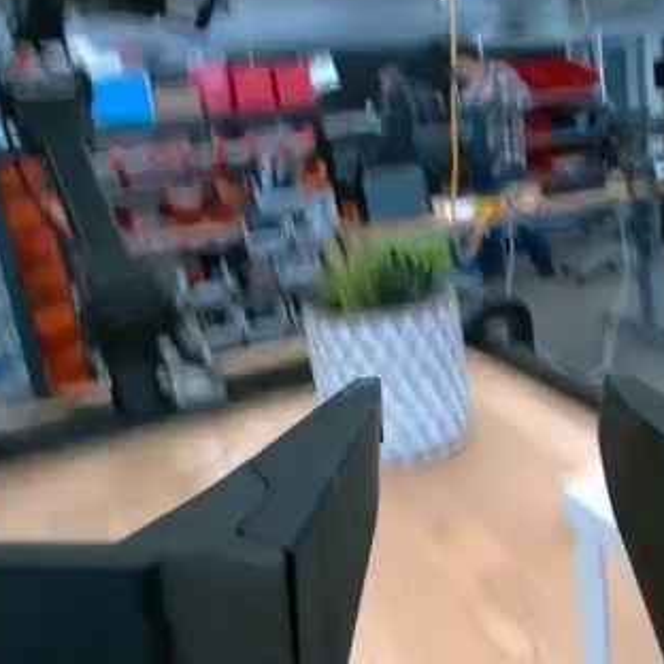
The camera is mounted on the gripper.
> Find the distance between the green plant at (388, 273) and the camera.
Looks like 0.546m.
